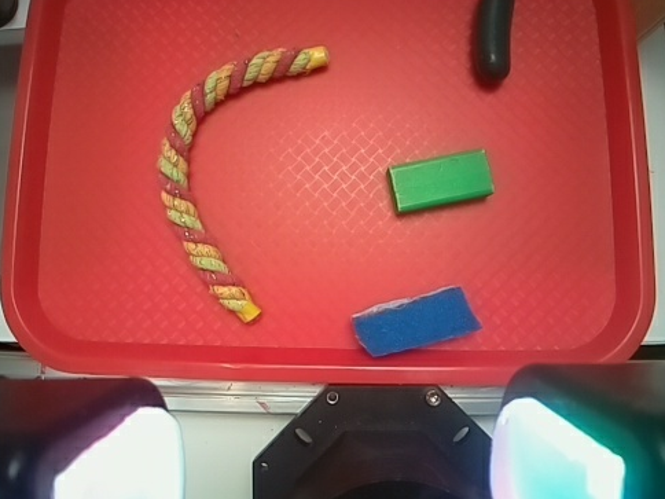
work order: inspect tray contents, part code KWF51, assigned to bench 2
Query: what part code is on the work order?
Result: KWF51
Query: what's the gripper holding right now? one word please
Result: nothing
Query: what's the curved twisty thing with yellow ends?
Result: a multicoloured twisted rope-like piece
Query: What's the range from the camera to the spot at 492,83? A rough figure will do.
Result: roughly 289 mm
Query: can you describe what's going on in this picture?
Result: a red tray with a textured bottom sits under the camera with a few things spread out on it. there's a twisted multicoloured rope-like piece curving on the left, a green block and a blue block on the right, and a dark rounded object near the top edge. parts of the gripper show along the bottom of the view.
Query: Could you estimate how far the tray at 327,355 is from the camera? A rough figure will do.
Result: roughly 268 mm
